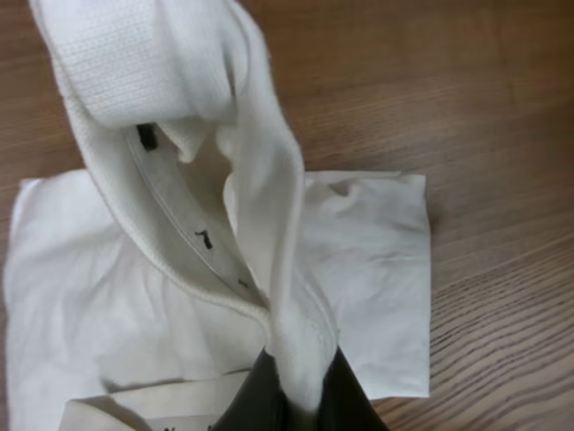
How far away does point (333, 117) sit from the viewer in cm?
28.6

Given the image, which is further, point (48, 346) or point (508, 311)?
point (508, 311)

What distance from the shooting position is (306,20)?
28.3cm

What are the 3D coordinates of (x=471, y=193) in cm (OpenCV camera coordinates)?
(15.5, -1.9, 31.7)

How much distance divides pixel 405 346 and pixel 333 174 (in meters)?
0.144

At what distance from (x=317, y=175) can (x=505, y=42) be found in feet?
0.717

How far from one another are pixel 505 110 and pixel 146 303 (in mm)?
324

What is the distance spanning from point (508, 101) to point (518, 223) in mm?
108

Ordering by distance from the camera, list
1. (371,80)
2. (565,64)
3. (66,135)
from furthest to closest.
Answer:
(565,64), (371,80), (66,135)

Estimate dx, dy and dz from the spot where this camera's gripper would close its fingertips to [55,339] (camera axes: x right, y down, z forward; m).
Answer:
(-0.137, 0.037, 0.133)

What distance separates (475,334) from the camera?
314 mm

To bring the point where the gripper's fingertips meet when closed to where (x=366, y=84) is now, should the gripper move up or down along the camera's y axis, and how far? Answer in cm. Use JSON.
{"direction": "up", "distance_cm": 13.4}

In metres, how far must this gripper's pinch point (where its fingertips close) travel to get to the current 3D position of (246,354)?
0.139

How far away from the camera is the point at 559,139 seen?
34.6 cm

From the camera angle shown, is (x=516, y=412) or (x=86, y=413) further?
(x=516, y=412)

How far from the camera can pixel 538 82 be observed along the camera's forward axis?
34.2cm

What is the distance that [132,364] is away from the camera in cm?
22.2

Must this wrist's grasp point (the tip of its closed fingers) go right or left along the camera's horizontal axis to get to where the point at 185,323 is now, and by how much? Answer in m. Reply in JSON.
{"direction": "left", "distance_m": 0.060}

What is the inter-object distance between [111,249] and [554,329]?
1.221ft

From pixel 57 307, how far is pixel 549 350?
39.1cm

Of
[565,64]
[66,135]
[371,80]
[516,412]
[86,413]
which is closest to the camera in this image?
[86,413]

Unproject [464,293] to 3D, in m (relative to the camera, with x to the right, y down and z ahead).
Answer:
(0.147, 0.065, 0.313)

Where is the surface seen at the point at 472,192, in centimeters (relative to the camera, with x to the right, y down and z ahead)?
(15.6, -2.0, 31.8)

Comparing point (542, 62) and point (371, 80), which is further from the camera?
point (542, 62)

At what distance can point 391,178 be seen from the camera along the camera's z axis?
0.974 ft

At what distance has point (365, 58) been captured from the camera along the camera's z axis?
29.5 centimetres

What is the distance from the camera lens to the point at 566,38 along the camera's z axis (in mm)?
353
